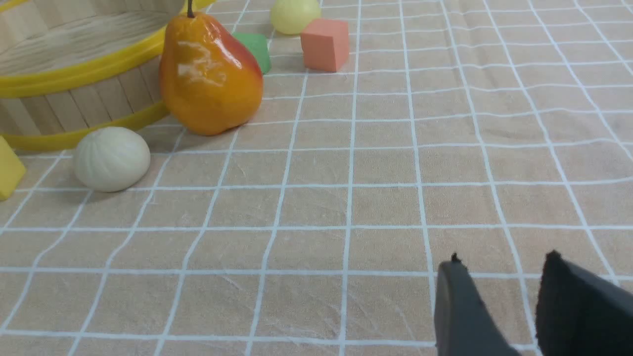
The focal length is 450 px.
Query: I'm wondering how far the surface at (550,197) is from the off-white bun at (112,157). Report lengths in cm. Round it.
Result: approximately 30 centimetres
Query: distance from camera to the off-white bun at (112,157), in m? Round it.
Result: approximately 0.33 metres
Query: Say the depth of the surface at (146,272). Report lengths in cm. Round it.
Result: approximately 28 centimetres
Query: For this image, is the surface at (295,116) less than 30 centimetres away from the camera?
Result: no
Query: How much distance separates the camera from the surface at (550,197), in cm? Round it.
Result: approximately 30 centimetres
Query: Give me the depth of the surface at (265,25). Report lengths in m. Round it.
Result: approximately 0.53 metres
